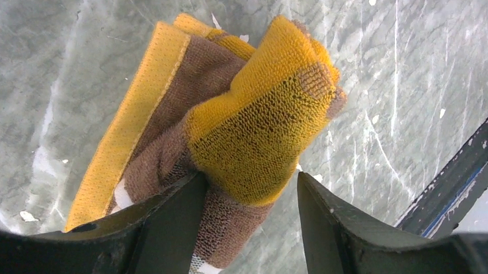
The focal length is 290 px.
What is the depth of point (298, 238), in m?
0.24
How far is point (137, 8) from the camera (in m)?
0.14
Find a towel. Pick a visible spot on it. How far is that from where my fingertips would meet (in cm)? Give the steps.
Where the fingertips would meet: at (248, 176), depth ≈ 14.9 cm
Towel: at (229, 105), depth ≈ 12.0 cm
Ahead = object depth - fingertip depth = 12.0 - 14.9 = -2.9 cm
Right of the fingertips ≈ -0.7 cm
Down from the fingertips ≈ -3.3 cm
Straight-line distance = √(ahead² + right² + down²) = √((-2.9)² + (-0.7)² + (-3.3)²) = 4.4 cm
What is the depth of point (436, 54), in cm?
26.7
